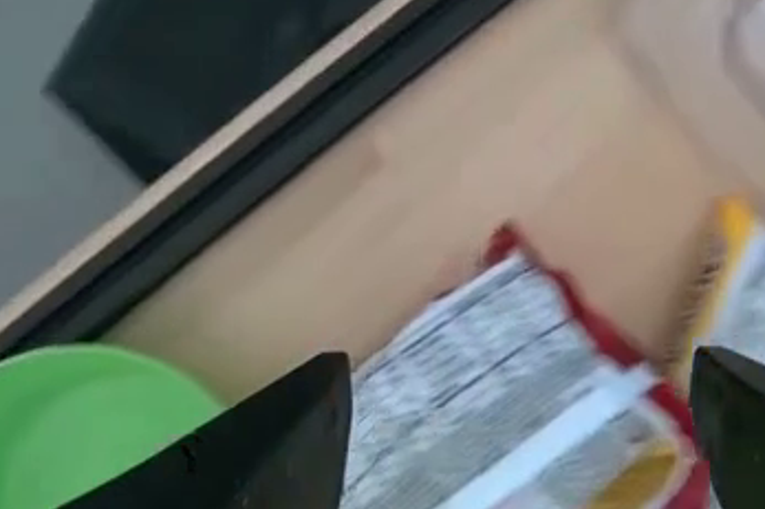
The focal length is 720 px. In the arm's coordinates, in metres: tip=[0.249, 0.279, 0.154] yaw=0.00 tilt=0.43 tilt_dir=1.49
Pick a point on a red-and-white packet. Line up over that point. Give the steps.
Red-and-white packet: pixel (510, 428)
Spot straight below the gripper: (473, 341)
Gap right in the image ≈ 0.011 m
Gap up in the image ≈ -0.026 m
Image right, in the arm's axes = (cos(yaw), sin(yaw)) = (cos(0.00), sin(0.00)) = (1.000, 0.000)
Image up, in the arm's axes = (-sin(yaw), cos(yaw)) = (0.000, 1.000)
Move = gap right × image right + gap up × image up = 0.011 × (1.000, 0.000) + (-0.026) × (0.000, 1.000) = (0.011, -0.026) m
Goal = tip + move = (0.249, 0.279) + (0.011, -0.026) = (0.260, 0.253) m
Distance to move = √(0.011² + (-0.026)²) = 0.028 m
Lined up before moving (within 0.02 m)? 0.028 ≥ 0.02, so no
